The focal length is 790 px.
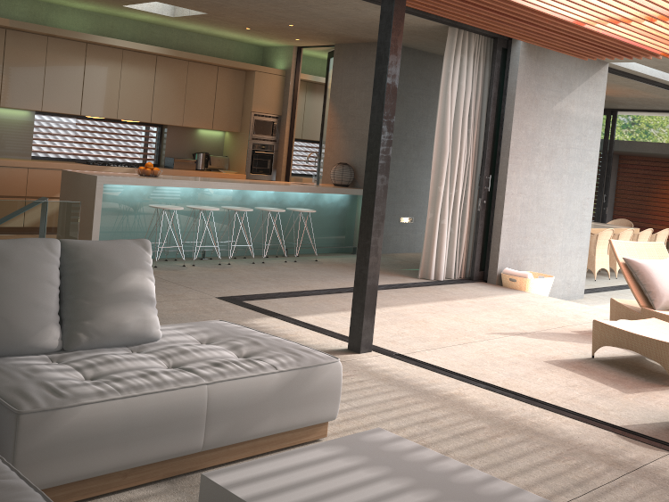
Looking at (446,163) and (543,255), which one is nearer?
(446,163)

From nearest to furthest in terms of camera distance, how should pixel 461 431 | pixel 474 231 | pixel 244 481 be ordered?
pixel 244 481 < pixel 461 431 < pixel 474 231

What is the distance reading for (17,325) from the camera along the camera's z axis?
331 cm

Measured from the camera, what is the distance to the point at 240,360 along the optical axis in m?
3.60

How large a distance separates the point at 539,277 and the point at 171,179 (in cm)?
480

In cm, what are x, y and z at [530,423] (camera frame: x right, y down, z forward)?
(107, 94, 442)

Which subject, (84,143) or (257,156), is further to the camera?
(257,156)

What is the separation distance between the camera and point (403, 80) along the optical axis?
1100 centimetres

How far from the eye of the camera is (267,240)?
391 inches

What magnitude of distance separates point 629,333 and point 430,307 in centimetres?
216

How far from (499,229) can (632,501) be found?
20.0 feet

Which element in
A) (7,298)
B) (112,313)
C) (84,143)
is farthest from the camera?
(84,143)

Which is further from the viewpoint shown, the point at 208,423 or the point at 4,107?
the point at 4,107

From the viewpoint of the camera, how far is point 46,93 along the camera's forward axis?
9.76 m

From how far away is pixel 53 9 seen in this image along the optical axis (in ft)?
32.9

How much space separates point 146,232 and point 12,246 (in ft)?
17.7

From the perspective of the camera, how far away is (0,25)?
904 cm

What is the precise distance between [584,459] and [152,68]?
8503mm

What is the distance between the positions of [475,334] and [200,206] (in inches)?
146

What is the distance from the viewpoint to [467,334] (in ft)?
21.6

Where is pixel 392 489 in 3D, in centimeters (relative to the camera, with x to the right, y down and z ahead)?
(20, 81, 277)

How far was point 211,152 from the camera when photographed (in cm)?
1213

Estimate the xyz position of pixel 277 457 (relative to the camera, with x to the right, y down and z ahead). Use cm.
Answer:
(-21, 75, 295)
